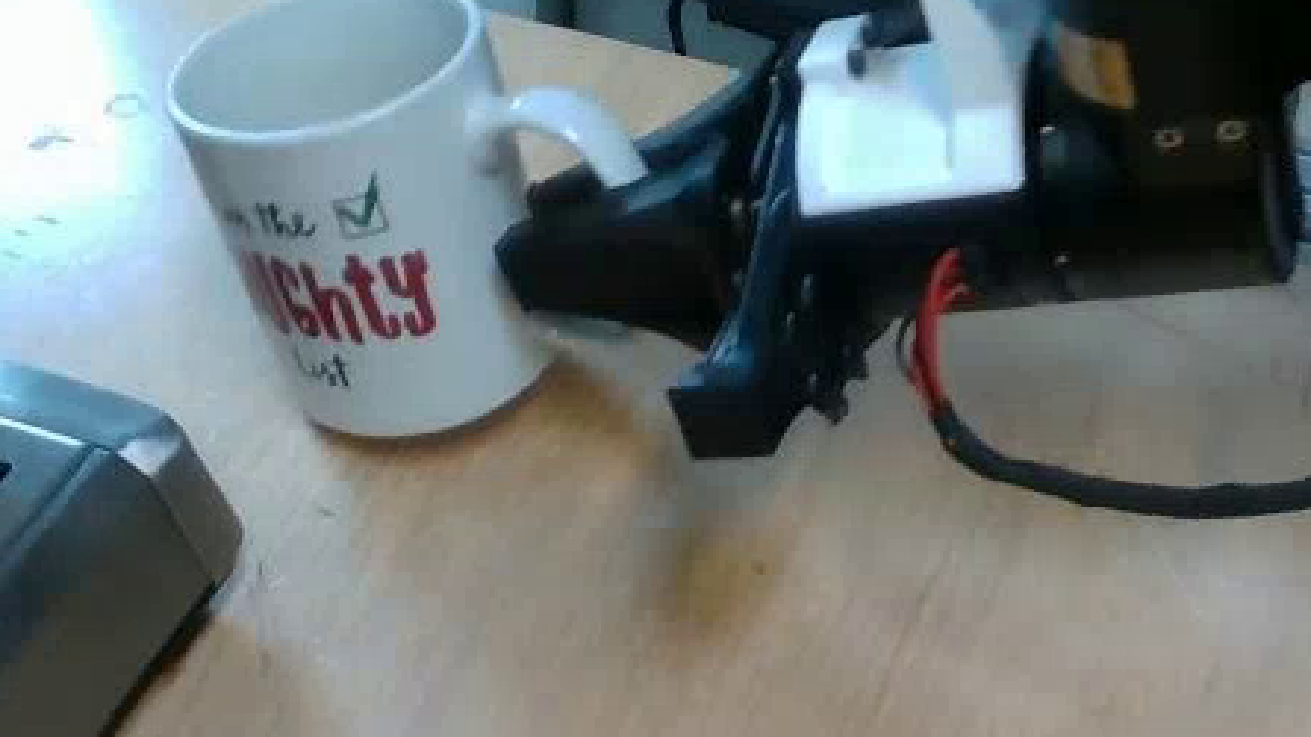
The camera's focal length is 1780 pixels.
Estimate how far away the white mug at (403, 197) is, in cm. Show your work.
True span ≈ 10.2 cm
Endpoints: (241, 271), (604, 107)
Apparent span = √((604 - 241)² + (271 - 107)²) = 398 px
Depth = focal length · true span / apparent span = 1780 · 10.2 / 398 = 45.6 cm
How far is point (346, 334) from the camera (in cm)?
45.8
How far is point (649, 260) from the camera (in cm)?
42.3
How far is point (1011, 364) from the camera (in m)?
0.531
